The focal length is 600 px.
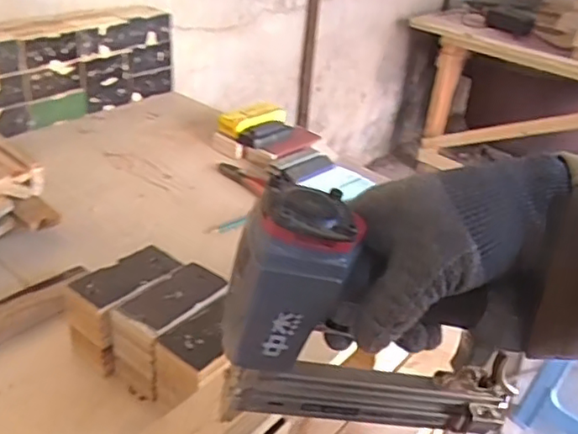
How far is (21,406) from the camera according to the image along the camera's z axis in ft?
1.94

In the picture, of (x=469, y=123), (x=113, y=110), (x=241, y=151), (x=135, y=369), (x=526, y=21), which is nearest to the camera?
(x=135, y=369)

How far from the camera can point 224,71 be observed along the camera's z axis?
154.0 centimetres

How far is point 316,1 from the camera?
1594mm

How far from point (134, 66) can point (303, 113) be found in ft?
2.32

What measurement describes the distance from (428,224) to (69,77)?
3.102ft

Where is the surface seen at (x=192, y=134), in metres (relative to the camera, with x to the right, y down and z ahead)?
(-0.183, -0.158, 1.141)

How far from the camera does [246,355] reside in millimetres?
344

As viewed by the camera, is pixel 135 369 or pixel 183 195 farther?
pixel 183 195

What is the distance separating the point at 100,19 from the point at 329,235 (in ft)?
3.14

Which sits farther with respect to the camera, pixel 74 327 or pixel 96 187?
pixel 96 187

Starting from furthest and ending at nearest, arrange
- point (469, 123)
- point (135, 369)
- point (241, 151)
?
point (469, 123)
point (241, 151)
point (135, 369)

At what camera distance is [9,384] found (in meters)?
0.61

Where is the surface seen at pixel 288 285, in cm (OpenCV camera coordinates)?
(0.0, 3.7, 32.0)

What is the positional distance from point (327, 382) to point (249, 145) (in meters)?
0.71

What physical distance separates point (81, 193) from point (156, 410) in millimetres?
453

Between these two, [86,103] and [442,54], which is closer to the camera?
[86,103]

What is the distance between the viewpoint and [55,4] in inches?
43.85

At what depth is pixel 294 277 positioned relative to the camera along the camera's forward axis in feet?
1.04

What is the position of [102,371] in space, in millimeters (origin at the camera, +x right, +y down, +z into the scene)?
(-198, 164, 637)

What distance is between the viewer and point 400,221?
13.07 inches

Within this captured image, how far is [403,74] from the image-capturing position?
6.577 feet

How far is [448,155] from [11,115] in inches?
58.43
